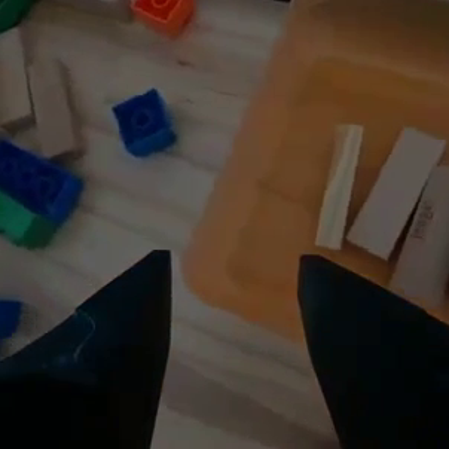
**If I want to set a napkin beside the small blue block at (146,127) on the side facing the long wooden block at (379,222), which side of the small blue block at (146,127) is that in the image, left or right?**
right

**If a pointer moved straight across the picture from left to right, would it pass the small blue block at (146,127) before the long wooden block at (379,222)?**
yes

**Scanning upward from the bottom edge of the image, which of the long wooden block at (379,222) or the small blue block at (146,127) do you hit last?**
the small blue block

